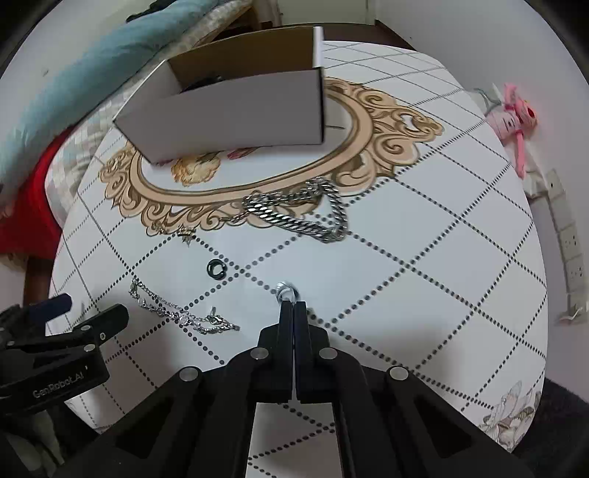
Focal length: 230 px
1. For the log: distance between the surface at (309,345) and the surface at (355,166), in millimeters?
132 mm
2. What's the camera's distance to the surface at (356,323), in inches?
4.9 in
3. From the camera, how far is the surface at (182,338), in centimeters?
13.4 cm
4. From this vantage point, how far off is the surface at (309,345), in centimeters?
8.6 cm
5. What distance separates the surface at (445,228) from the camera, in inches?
5.3 in
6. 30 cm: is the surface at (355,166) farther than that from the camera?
nope
